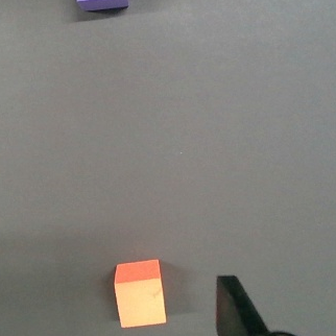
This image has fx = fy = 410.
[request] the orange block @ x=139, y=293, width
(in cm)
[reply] 6.4 centimeters.
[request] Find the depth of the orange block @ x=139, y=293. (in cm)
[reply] 52.5 centimeters.
